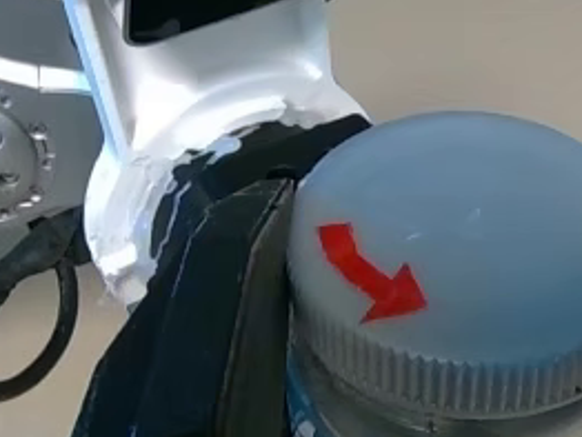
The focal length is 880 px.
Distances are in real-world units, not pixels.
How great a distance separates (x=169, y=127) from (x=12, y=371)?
0.705ft

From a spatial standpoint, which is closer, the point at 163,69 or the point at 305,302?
the point at 305,302

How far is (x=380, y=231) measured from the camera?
0.12 metres

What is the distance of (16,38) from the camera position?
24.0cm

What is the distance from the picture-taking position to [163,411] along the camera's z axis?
8.4cm

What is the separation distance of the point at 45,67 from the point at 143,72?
0.06 metres

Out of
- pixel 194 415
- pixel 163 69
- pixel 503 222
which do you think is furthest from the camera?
pixel 163 69

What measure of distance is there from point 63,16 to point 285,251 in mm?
165

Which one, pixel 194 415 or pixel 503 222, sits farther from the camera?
pixel 503 222

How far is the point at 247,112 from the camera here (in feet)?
0.65

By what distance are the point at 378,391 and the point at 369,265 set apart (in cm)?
1.6

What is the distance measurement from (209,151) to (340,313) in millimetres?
91

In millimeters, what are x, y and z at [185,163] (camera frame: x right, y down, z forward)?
(-23, -12, 194)

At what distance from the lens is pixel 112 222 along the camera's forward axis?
0.20m

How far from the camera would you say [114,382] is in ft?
0.29

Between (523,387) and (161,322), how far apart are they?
0.04 metres

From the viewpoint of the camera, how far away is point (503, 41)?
20.78 inches

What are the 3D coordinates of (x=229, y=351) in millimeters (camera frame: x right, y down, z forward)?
(-6, 13, 90)

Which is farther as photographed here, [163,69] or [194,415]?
[163,69]

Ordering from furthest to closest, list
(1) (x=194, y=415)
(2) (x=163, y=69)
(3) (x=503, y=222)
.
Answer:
(2) (x=163, y=69) > (3) (x=503, y=222) > (1) (x=194, y=415)

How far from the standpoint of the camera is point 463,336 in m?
0.10

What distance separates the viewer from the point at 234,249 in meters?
0.10

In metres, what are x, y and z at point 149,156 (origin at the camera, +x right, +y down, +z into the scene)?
(-0.030, -0.014, 0.195)
